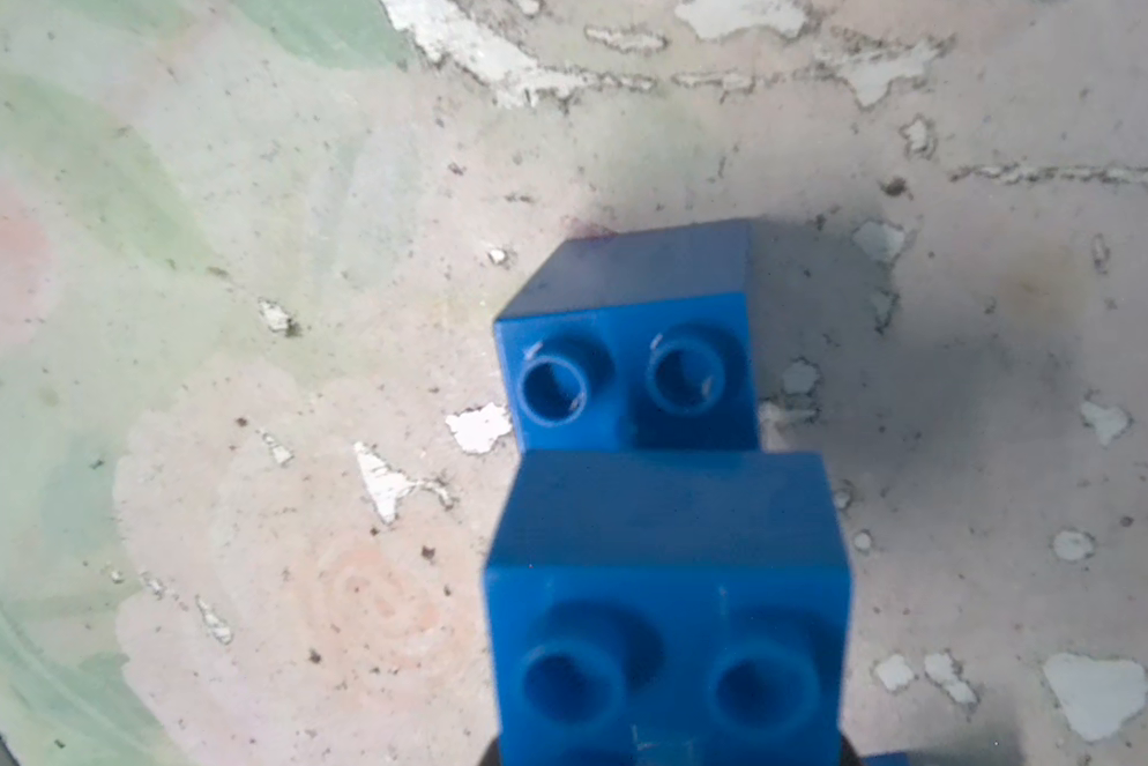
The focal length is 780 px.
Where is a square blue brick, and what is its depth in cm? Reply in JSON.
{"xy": [664, 572], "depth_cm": 6.9}
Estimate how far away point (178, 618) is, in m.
0.17
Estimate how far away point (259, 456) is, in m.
0.15
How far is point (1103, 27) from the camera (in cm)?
11.4
